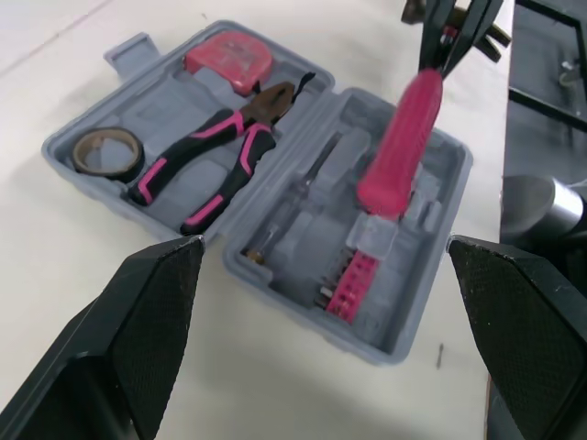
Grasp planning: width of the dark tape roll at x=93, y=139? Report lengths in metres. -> About 0.042m.
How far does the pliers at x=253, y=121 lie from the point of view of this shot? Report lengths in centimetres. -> About 25.9cm.
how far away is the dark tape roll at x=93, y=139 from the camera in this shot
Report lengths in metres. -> About 0.231m.
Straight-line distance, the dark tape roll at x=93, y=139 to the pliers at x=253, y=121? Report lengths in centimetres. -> About 10.5cm.
